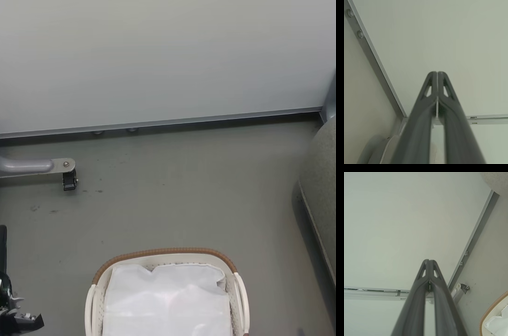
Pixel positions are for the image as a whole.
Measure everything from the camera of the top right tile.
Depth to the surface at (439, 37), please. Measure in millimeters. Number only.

630

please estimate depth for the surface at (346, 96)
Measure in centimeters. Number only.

65.1

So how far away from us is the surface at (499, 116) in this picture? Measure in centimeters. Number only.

84.5

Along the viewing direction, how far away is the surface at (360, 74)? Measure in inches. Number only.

29.0

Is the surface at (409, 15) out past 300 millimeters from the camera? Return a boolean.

true

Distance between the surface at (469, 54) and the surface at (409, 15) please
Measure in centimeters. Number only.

29.3

